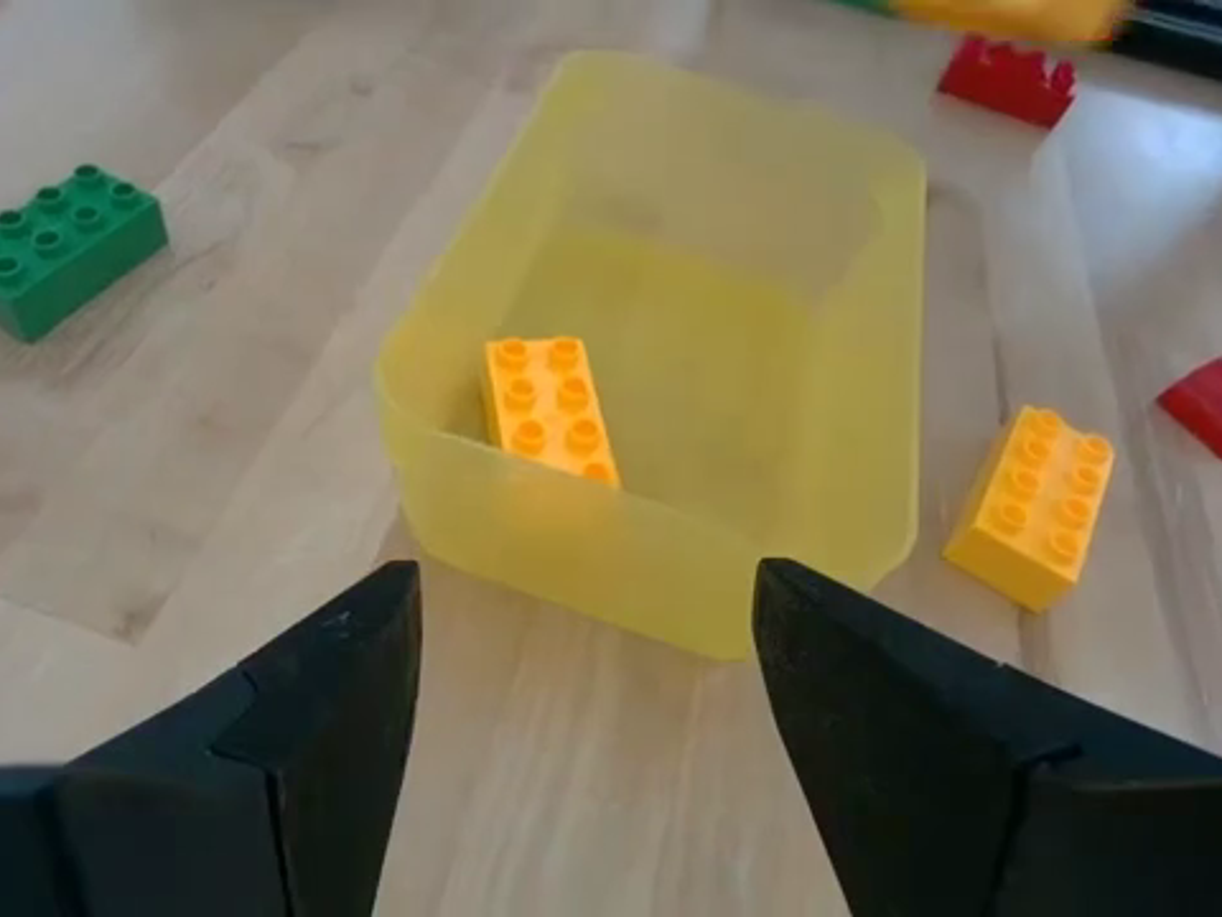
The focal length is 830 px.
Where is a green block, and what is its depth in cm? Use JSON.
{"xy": [57, 250], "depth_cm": 25.7}
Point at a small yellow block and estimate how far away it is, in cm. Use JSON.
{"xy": [1019, 546], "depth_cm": 23.6}
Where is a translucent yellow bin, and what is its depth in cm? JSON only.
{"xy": [696, 225], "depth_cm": 31.1}
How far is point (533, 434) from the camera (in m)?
0.235
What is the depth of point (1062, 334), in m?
0.327
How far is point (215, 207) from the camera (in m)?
0.308
